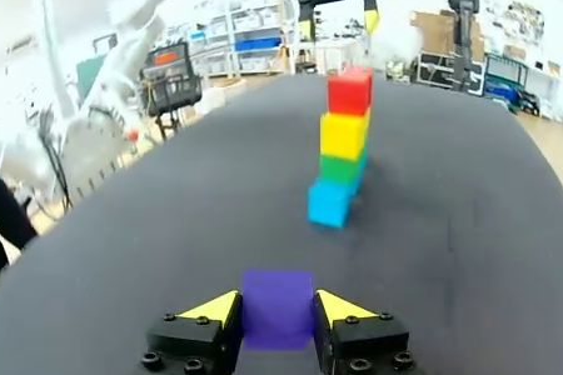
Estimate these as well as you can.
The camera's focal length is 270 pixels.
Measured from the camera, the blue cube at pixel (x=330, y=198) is 218mm away.
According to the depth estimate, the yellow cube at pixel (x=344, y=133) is 201mm from the camera.
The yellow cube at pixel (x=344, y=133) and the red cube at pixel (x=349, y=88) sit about 36mm from each other.
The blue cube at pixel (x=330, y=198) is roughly 34mm across.
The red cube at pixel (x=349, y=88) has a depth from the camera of 186mm.
